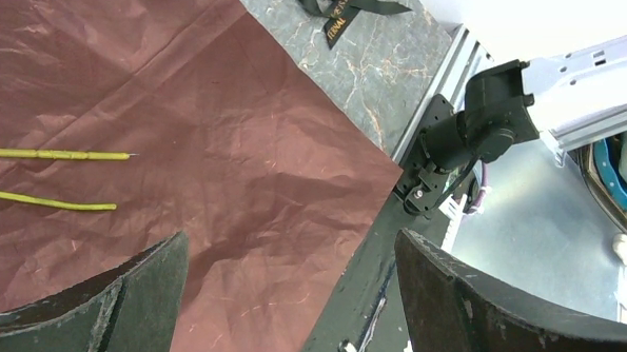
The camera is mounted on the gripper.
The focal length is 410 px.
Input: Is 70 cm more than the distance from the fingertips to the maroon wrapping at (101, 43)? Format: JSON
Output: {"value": true}
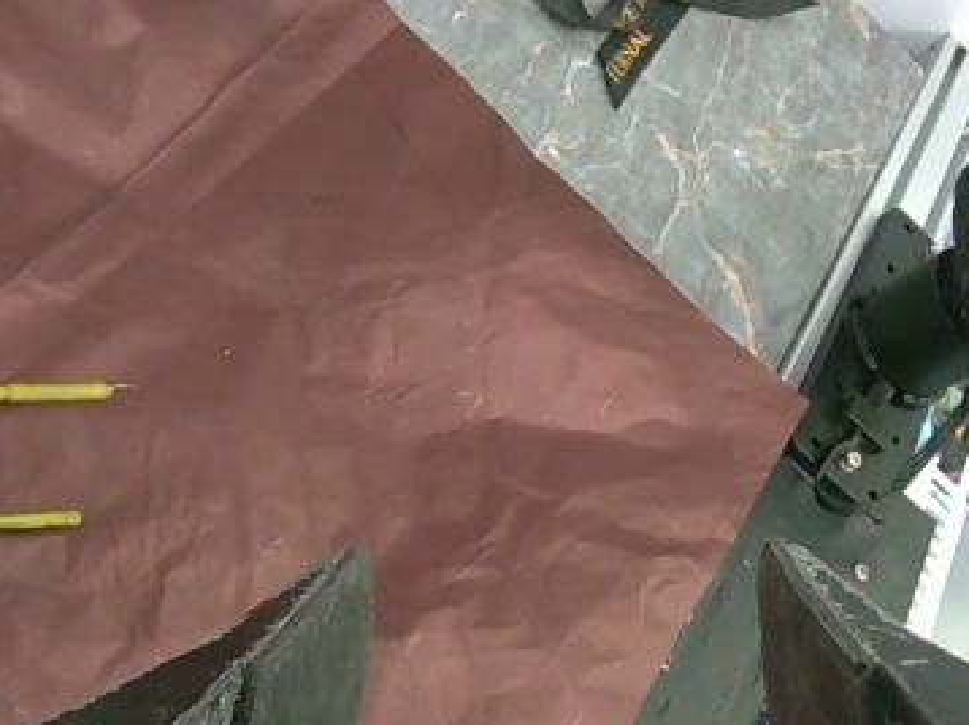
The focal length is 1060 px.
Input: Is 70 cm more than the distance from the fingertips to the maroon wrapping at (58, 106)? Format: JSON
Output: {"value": true}
